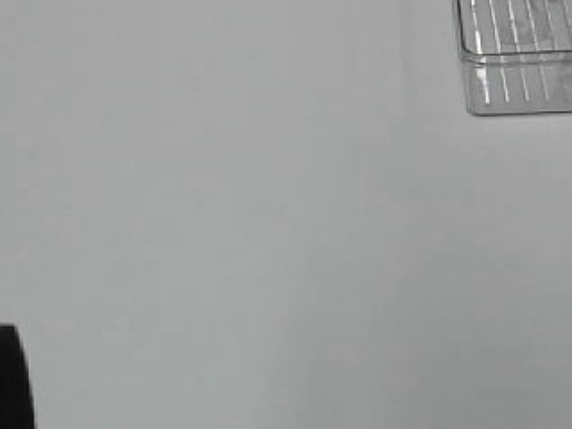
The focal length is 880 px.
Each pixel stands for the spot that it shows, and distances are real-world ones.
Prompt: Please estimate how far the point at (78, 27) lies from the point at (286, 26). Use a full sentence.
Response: Between the point at (78, 27) and the point at (286, 26), the distance is 12.4 cm.

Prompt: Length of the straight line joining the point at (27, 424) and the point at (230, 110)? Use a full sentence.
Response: Measured in 3D, the distance from the point at (27, 424) to the point at (230, 110) is 37.2 cm.

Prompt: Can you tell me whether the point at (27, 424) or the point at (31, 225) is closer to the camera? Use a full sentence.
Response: Of the point at (27, 424) and the point at (31, 225), the shallower in depth is the point at (27, 424).

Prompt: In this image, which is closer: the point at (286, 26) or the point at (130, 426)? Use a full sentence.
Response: Of the point at (286, 26) and the point at (130, 426), the camera is closer to the point at (130, 426).

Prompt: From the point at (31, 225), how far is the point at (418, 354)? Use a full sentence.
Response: The point at (31, 225) and the point at (418, 354) are 20.2 cm apart.

